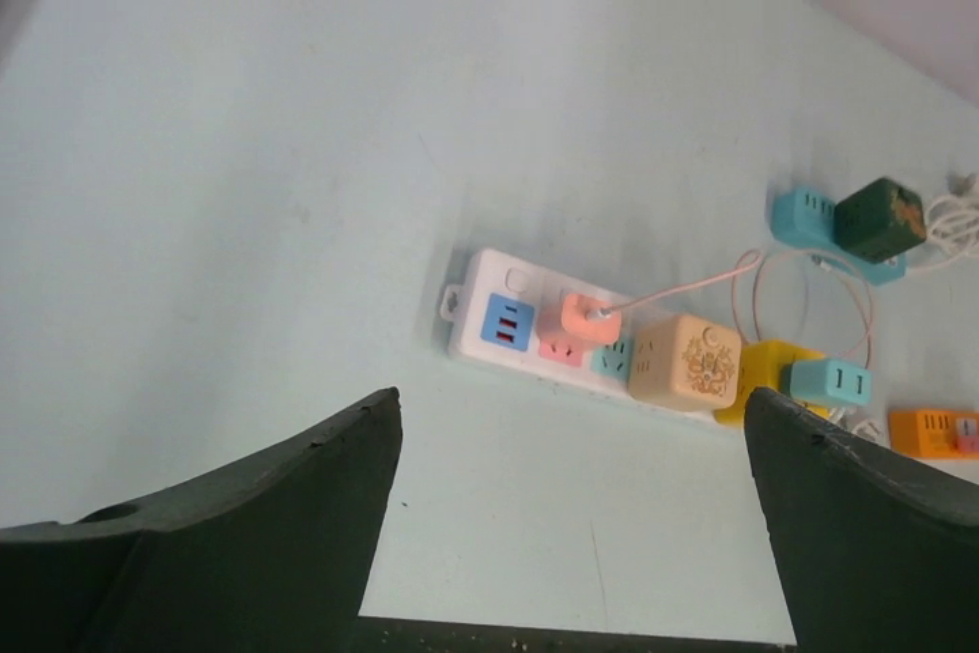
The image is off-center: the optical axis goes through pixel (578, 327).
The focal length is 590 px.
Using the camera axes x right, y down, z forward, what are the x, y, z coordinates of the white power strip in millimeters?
-59, -14, 401
